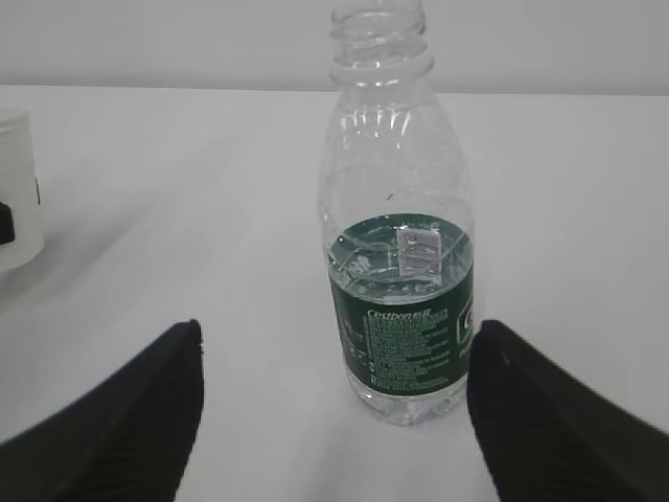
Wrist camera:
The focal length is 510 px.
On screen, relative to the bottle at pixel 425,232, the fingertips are lower.
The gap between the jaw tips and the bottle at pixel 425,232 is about 3 in.
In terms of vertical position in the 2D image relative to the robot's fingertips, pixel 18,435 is further down.
